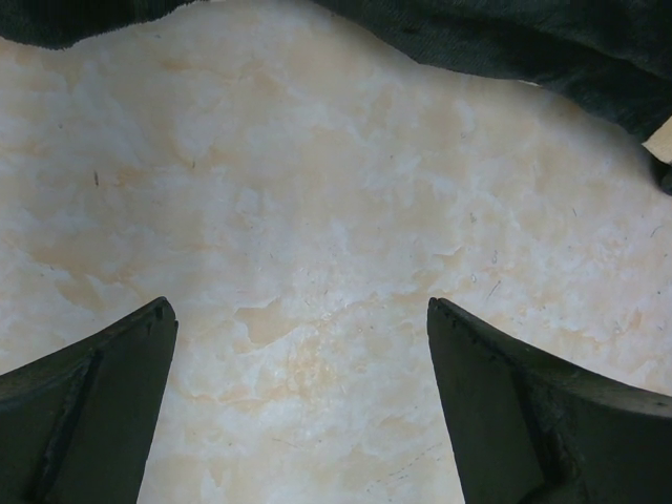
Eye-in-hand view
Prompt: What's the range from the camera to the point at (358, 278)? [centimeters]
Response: About 31.9 centimeters.

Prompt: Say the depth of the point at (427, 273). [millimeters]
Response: Its depth is about 342 millimeters.

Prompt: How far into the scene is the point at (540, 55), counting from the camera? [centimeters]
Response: It's roughly 26.5 centimeters from the lens.

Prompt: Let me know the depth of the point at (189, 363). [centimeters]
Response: It's roughly 27.5 centimeters from the lens.

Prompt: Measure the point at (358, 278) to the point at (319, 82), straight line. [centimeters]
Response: The distance is about 13.5 centimeters.

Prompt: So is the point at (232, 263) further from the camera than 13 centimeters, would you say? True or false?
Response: true

